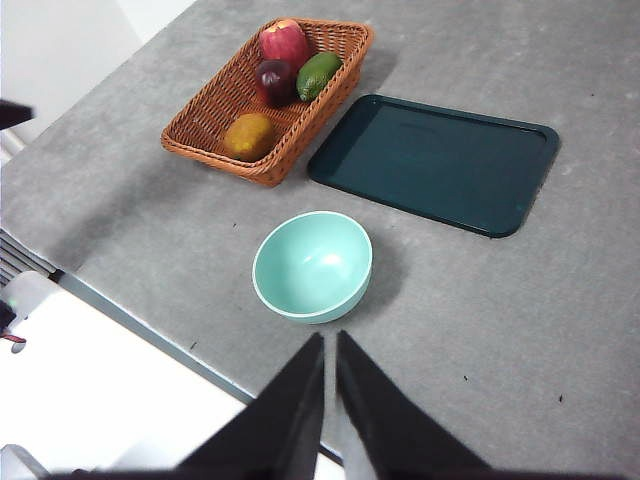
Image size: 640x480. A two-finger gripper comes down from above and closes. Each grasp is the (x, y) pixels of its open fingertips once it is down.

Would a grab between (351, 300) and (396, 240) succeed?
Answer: No

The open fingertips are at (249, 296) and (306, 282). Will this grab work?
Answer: Yes

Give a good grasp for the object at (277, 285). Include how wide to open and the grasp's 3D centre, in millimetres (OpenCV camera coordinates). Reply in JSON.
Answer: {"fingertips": [[306, 278], [337, 210]], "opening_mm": 89, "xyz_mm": [-6, 5, 480]}

